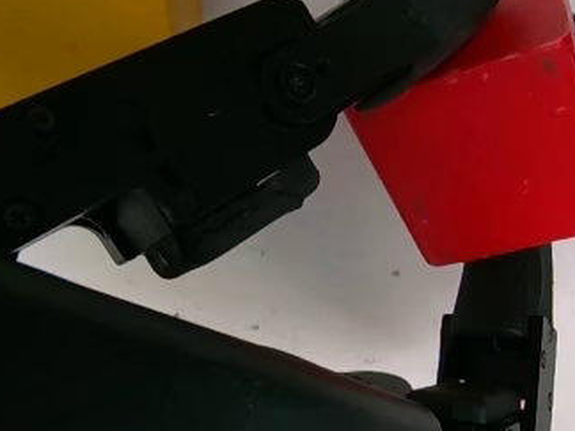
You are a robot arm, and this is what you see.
please estimate depth for the red block near (x=487, y=146)
Use millimetres. Reply in plain English. 122 millimetres.
closer one? the point at (x=89, y=371) / the point at (x=297, y=293)
Reply in plain English. I'd say the point at (x=89, y=371).
What's the length of the vector from the red block near (x=487, y=146) to the point at (x=297, y=293)? Use millimetres. Reply in plain English. roughly 139 millimetres
Is the point at (x=265, y=47) set back farther from the camera than the point at (x=346, y=135)? True or false? false
Between the point at (x=359, y=346) and the point at (x=197, y=101), which is at greater depth? Reply in plain English. The more distant is the point at (x=359, y=346).
Roughly how far is the point at (x=265, y=47) from the point at (x=346, y=135) in the actual scene? Use millimetres. Reply in plain English. approx 115 millimetres
What is the distance between the camera and the point at (x=155, y=197)? Use millimetres. Reply in plain English. Looks like 86 millimetres.
